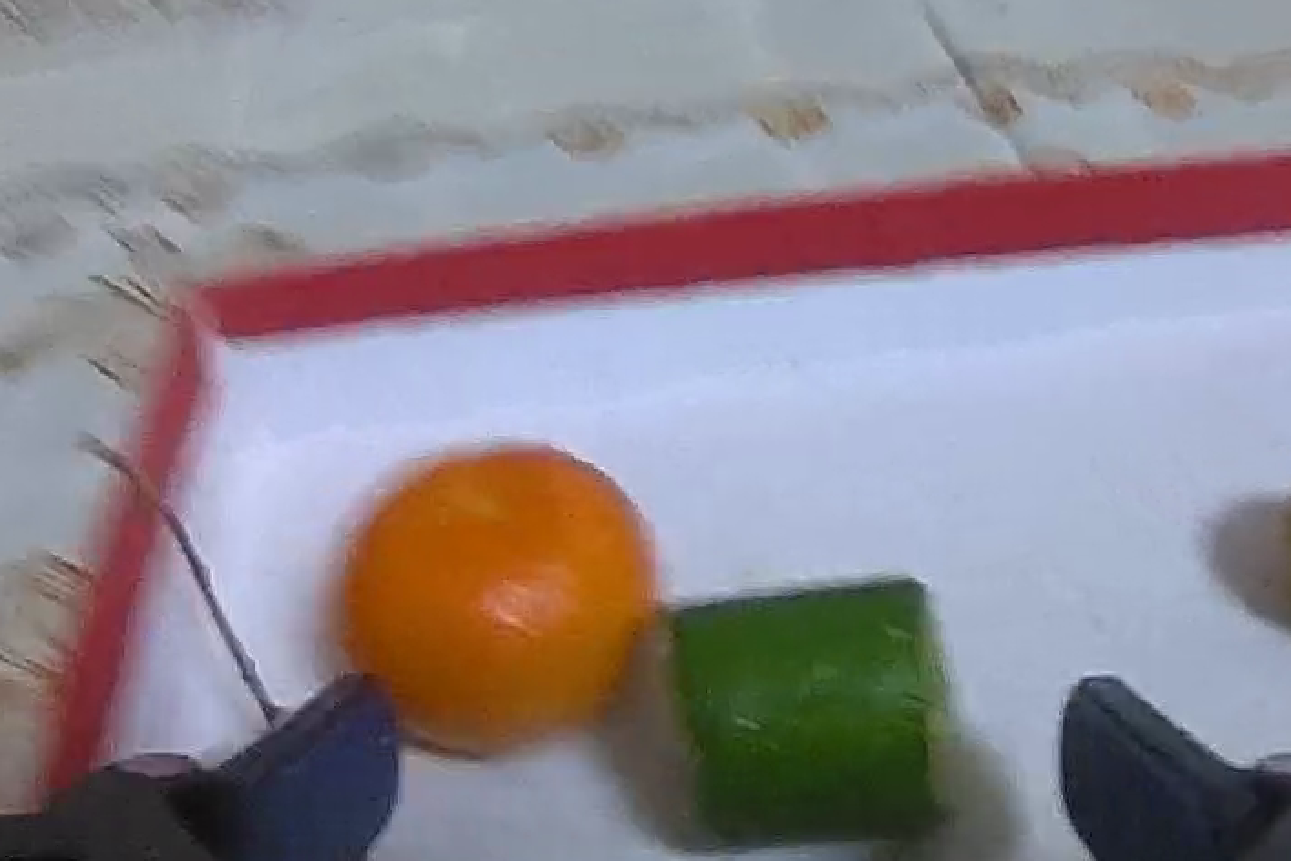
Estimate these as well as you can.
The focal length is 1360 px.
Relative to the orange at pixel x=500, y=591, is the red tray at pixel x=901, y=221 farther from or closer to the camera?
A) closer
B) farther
B

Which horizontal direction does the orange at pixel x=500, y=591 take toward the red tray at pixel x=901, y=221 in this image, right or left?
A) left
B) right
B

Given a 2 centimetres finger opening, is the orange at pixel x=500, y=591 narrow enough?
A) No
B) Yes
A

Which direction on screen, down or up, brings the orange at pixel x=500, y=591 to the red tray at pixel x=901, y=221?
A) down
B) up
B

